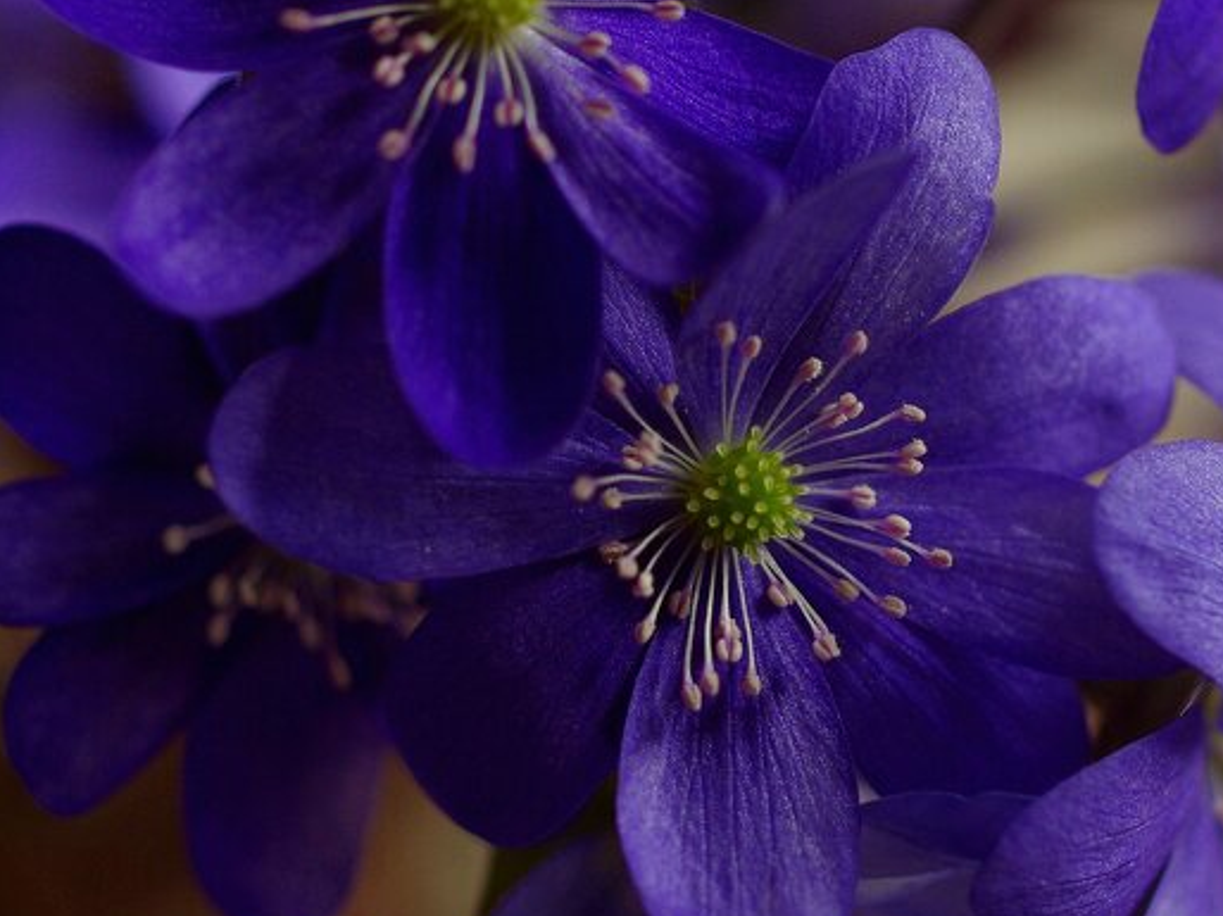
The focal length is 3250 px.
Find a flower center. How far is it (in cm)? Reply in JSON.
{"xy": [757, 507], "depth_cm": 10.1}
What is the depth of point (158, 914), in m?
0.145
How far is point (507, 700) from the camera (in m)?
0.097
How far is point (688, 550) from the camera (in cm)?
10.1
